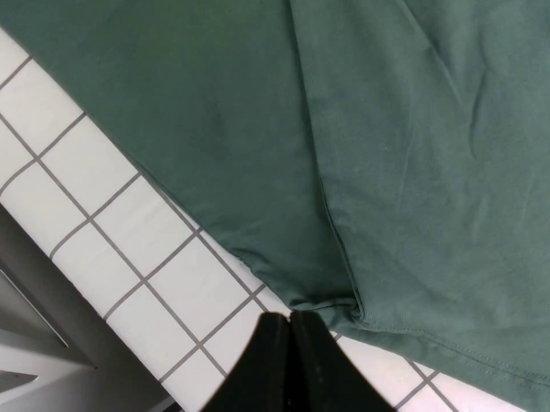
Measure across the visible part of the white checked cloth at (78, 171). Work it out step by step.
True size: about 7.5 cm
Opposite edges: (23, 227), (110, 141)
Size in pixels = sqrt((110 - 23)^2 + (227 - 141)^2) = 122 px
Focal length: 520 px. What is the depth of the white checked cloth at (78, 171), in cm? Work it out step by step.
Distance = focal length * true size / size in pixels = 520 * 7.5 / 122 = 32.0 cm
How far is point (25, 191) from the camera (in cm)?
31.5
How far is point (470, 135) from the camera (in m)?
0.283
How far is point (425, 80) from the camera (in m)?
0.286
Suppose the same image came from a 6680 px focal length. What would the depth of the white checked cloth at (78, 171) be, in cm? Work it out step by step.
Distance = focal length * true size / size in pixels = 6680 * 7.5 / 122 = 410.7 cm
